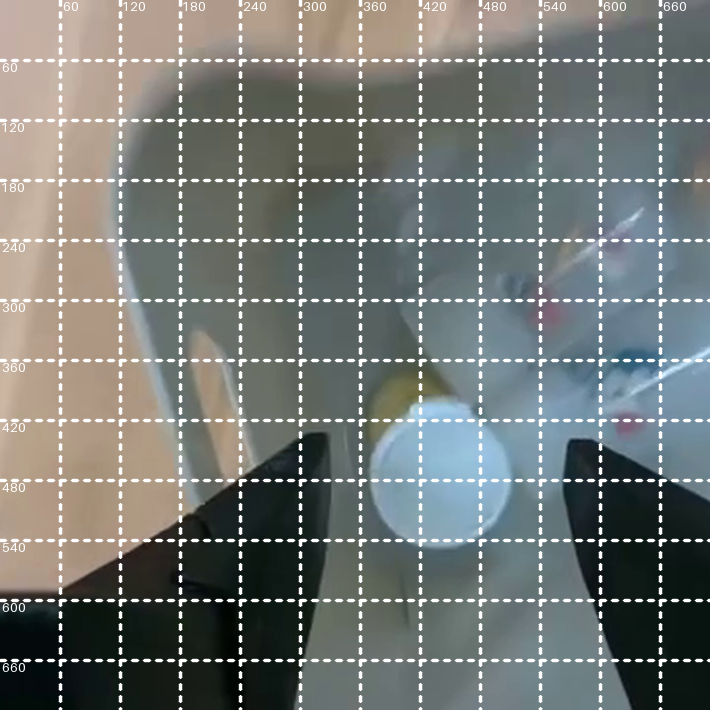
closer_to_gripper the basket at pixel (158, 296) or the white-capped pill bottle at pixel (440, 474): The white-capped pill bottle.
